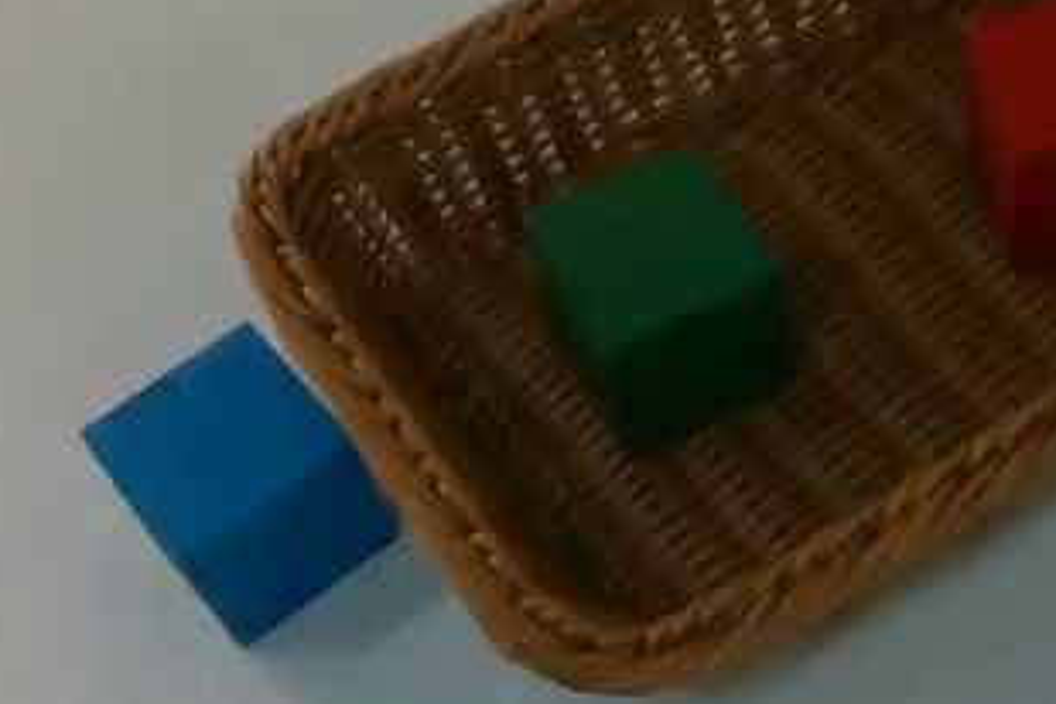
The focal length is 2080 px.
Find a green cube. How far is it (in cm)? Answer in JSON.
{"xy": [664, 281], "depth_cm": 50.4}
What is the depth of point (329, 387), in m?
0.49
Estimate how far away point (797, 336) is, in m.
0.56
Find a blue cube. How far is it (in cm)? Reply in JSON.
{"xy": [244, 480], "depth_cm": 50.1}
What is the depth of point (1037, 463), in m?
0.47
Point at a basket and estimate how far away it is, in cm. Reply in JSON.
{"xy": [777, 32], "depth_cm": 58.8}
